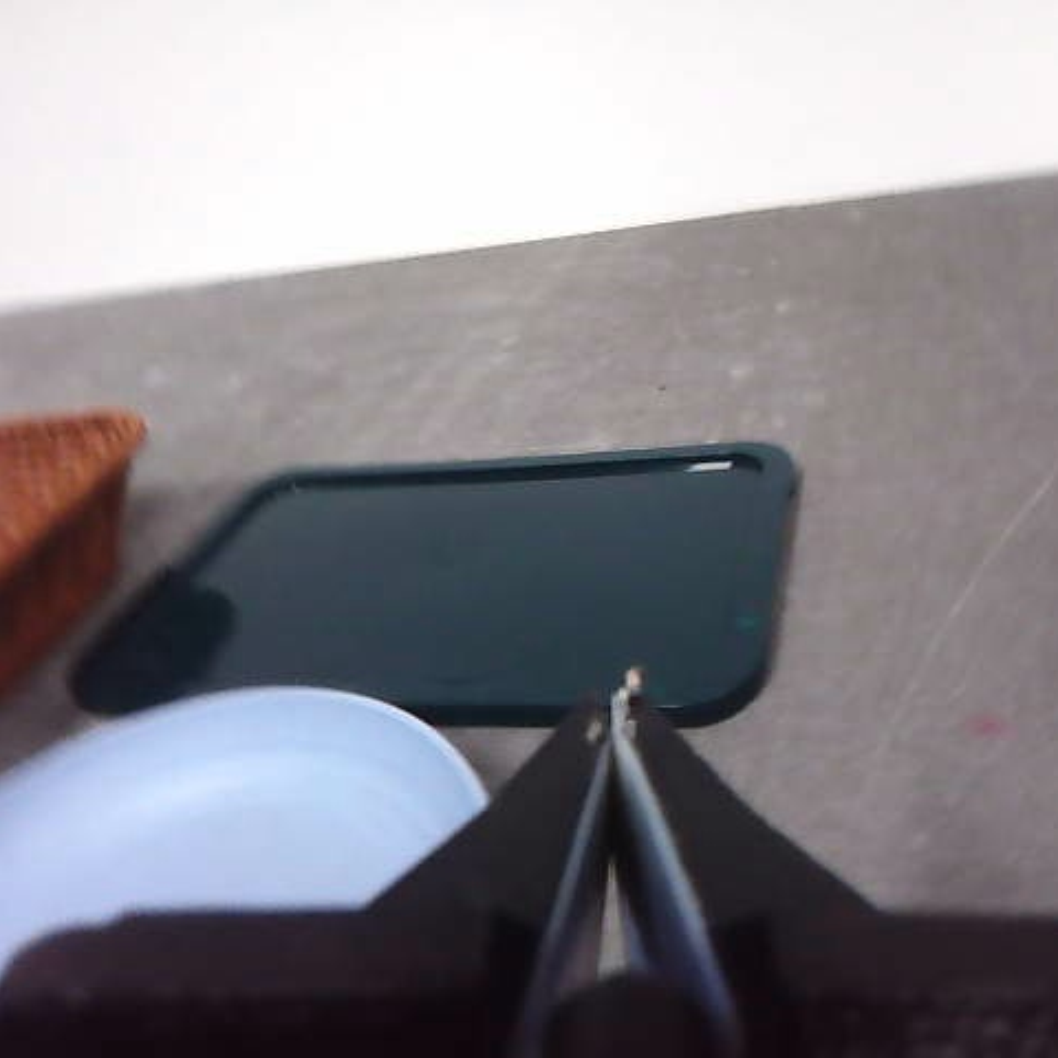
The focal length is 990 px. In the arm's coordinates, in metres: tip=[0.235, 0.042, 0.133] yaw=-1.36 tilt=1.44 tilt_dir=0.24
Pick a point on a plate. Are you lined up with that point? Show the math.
Plate: pixel (179, 814)
Going straight down, the gripper lands: below the picture
Gap right in the picture ≈ -0.159 m
Gap up in the picture ≈ 0.135 m
Picture right, in the arm's axes = (cos(yaw), sin(yaw)) = (cos(-1.36), sin(-1.36)) = (0.209, -0.978)
Picture up, in the arm's axes = (-sin(yaw), cos(yaw)) = (0.978, 0.209)
Move = gap right · picture right + gap up · picture up = -0.159 · (0.209, -0.978) + 0.135 · (0.978, 0.209) = (0.099, 0.184) m
Goal = tip + move = (0.235, 0.042) + (0.099, 0.184) = (0.334, 0.226) m
Length of the move = √(0.099² + 0.184²) = 0.209 m
Lined up (within 0.02 m)? 0.209 ≥ 0.02, so no
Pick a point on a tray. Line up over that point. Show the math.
Tray: pixel (483, 580)
Going straight down, the gripper lands: below the picture
Gap right in the picture ≈ -0.070 m
Gap up in the picture ≈ 0.229 m
Picture right, in the arm's axes = (cos(yaw), sin(yaw)) = (cos(-1.36), sin(-1.36)) = (0.209, -0.978)
Picture up, in the arm's axes = (-sin(yaw), cos(yaw)) = (0.978, 0.209)
Move = gap right · picture right + gap up · picture up = -0.070 · (0.209, -0.978) + 0.229 · (0.978, 0.209) = (0.209, 0.116) m
Goal = tip + move = (0.235, 0.042) + (0.209, 0.116) = (0.444, 0.158) m
Length of the move = √(0.209² + 0.116²) = 0.239 m
Lined up to begin with (within 0.02 m)? 0.239 ≥ 0.02, so no
